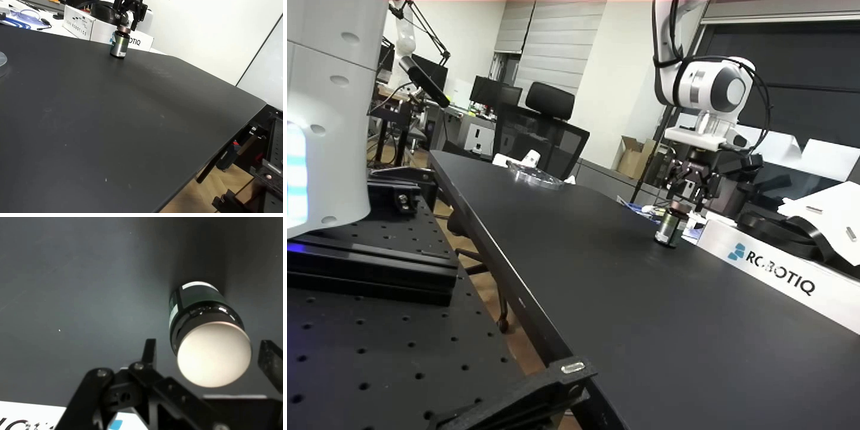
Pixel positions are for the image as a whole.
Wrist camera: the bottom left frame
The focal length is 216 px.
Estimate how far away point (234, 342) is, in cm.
15.2
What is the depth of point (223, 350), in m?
0.154
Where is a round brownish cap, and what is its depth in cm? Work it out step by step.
Position in the image: (214, 354)
Endpoints: (177, 354), (251, 354)
Size in the image = 251 - 177 = 74 px
Actual size ~ 5.3 cm
Depth = focal length * actual size / size in the image = 216 * 5.3 / 74 = 15.5 cm
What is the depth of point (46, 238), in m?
0.230
